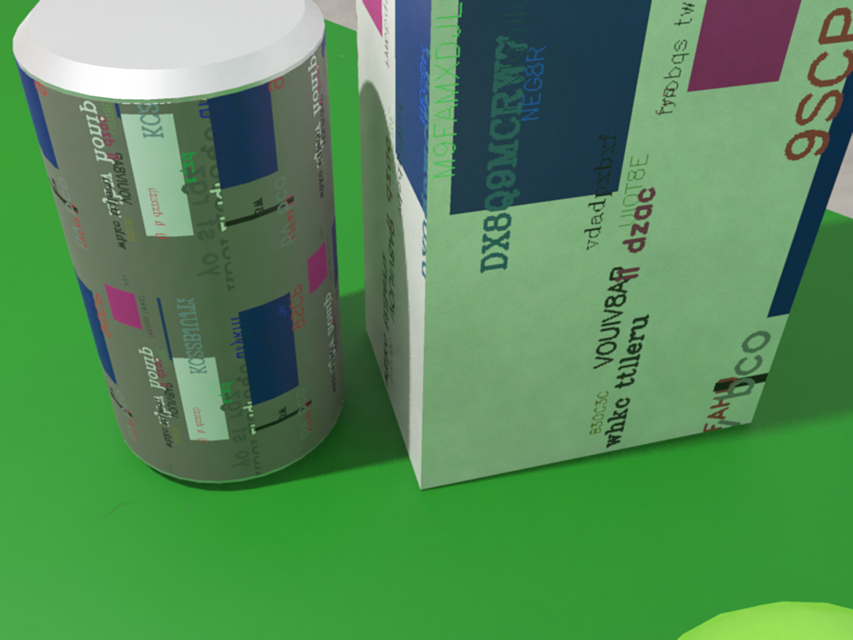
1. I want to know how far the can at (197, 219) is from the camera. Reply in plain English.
Depth: 20.1 cm.
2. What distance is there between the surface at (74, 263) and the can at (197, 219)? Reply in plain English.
Around 4.5 cm.
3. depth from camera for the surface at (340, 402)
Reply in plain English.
27.4 cm.
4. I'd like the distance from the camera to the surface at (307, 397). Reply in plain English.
Around 25.2 cm.
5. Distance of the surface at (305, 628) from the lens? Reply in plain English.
Maybe 22.9 cm.
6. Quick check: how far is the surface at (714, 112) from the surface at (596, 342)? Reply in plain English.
approx 6.5 cm
